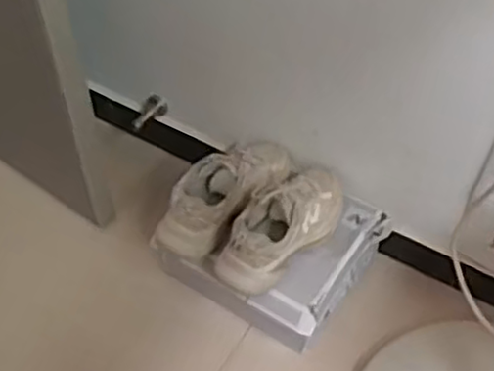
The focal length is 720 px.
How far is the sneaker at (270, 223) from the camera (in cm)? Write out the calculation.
Edge pixels: (220, 280), (334, 175)
True span across the line of sight: about 23.9 cm
Apparent span = sqrt((334 - 220)^2 + (280 - 175)^2) = 155 px
Depth = focal length * true span / apparent span = 720 * 23.9 / 155 = 111.0 cm
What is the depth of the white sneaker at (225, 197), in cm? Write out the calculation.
Edge pixels: (267, 143), (163, 249)
True span across the line of sight: about 23.7 cm
Apparent span = sqrt((267 - 163)^2 + (249 - 143)^2) = 148 px
Depth = focal length * true span / apparent span = 720 * 23.7 / 148 = 115.3 cm
